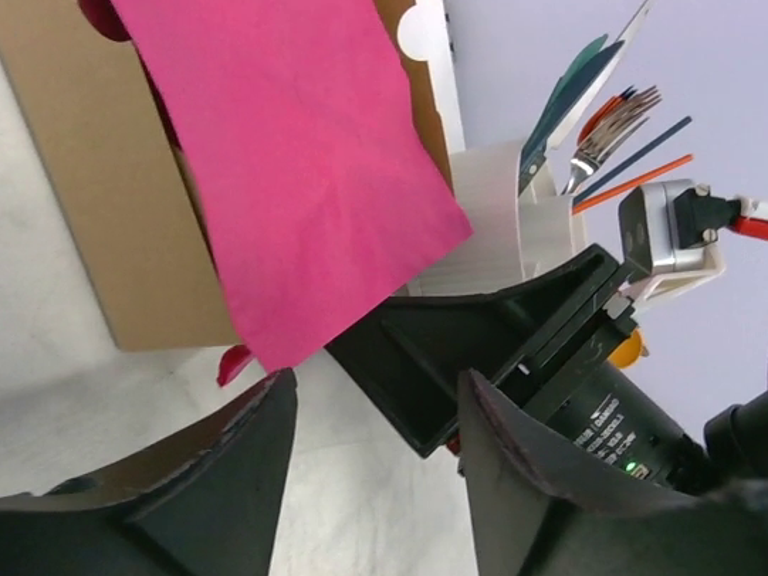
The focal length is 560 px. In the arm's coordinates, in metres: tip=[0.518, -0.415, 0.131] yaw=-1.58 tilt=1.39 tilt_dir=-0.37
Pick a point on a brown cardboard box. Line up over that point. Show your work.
Brown cardboard box: pixel (83, 92)
Going straight down, the gripper lands at: (115, 398)
Error right in the picture ~ -0.052 m
Error up in the picture ~ 0.078 m
Picture right, in the arm's axes = (cos(yaw), sin(yaw)) = (cos(-1.58), sin(-1.58)) = (-0.009, -1.000)
Picture up, in the arm's axes = (-sin(yaw), cos(yaw)) = (1.000, -0.009)
Move = error right * picture right + error up * picture up = -0.052 * (-0.009, -1.000) + 0.078 * (1.000, -0.009) = (0.078, 0.051) m
Target = tip + move = (0.518, -0.415) + (0.078, 0.051) = (0.596, -0.364) m
Distance to move = sqrt(0.078**2 + 0.051**2) = 0.093 m
Lined up before the move (within 0.02 m)? 0.093 >= 0.02, so no
